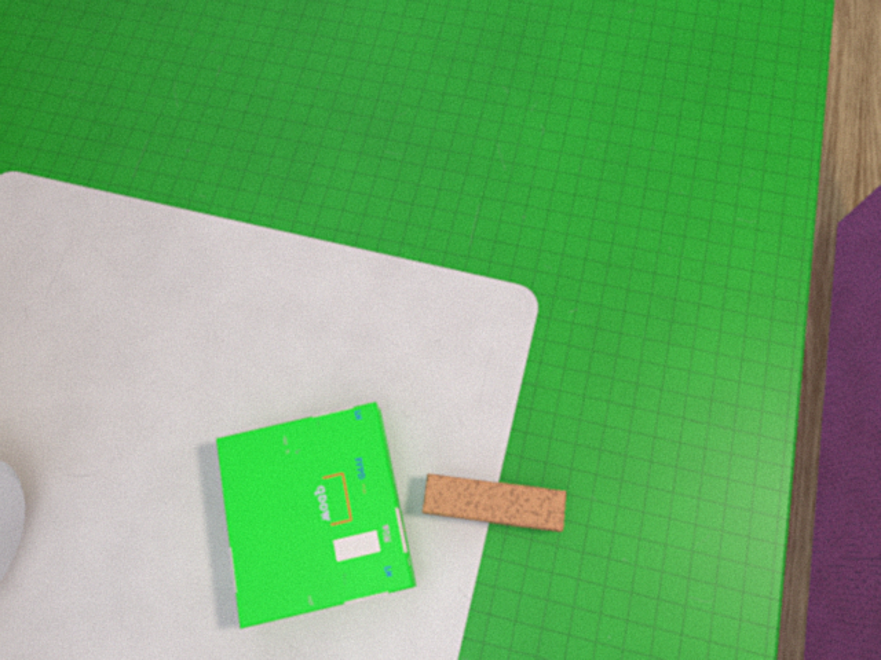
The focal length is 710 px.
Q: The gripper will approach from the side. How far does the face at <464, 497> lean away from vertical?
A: Around 90 degrees
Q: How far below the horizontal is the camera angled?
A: Around 72 degrees
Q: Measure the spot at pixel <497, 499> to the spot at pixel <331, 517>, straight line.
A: Around 7.1 cm
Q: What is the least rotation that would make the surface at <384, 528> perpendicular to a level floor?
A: Around 90 degrees
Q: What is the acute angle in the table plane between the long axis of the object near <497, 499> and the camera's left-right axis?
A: Around 8 degrees
